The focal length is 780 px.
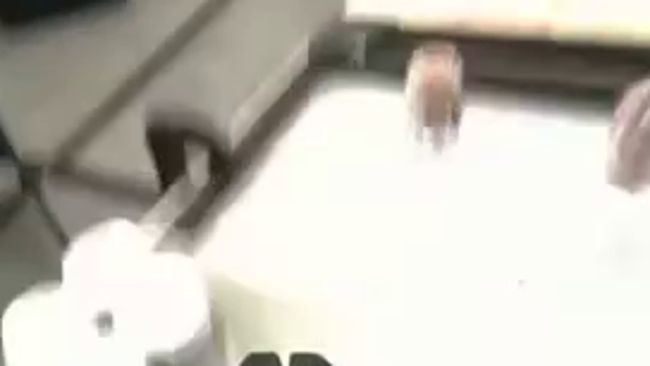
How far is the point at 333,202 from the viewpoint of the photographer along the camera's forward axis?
1.837 ft

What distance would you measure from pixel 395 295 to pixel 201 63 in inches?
83.45

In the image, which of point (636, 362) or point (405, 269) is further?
point (405, 269)

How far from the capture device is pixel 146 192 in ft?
6.676

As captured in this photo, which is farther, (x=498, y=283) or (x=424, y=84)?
(x=424, y=84)

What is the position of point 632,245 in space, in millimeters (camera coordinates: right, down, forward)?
(180, 38, 486)

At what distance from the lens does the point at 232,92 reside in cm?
234.7

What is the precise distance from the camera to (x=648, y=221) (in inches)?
19.66

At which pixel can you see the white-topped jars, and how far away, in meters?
[106, 321], 0.358 meters

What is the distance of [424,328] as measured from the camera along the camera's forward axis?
1.510ft

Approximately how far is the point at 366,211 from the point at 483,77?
0.158 meters

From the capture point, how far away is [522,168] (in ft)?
1.824

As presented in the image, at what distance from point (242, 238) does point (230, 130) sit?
10.7cm

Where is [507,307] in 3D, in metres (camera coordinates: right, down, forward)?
(0.105, 0.073, 0.464)

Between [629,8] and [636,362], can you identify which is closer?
[636,362]

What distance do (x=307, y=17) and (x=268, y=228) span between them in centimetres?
213.9

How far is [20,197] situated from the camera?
2.126m

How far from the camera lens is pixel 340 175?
1.909 feet
